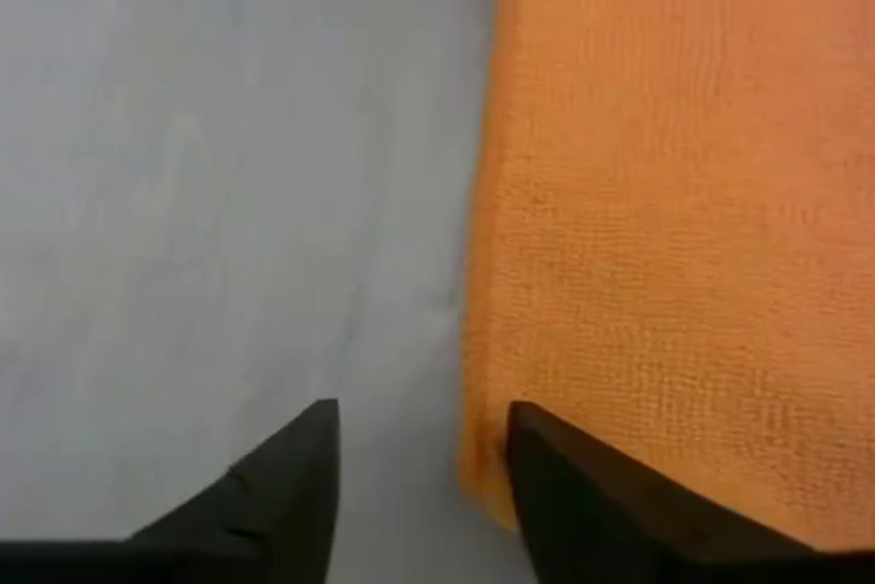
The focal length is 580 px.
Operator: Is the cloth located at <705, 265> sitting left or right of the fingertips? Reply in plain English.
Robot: To reach the cloth located at <705, 265>, the hand has to go right.
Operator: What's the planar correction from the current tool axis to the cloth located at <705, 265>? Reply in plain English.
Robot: Aligning the claw with the cloth located at <705, 265> in the end effector's frame takes 5.8 centimeters to the right and 2.5 centimeters up.
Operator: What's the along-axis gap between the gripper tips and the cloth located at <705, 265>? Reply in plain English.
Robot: In the pointing direction, the distance still to close between the jaws and the cloth located at <705, 265> is 1.9 centimeters.
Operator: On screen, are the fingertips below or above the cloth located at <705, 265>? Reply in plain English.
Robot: In the 2D image, the fingertips are below the cloth located at <705, 265>.
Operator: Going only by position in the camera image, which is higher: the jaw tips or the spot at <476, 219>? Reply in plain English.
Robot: In the camera image, the spot at <476, 219> appears higher than the jaw tips.
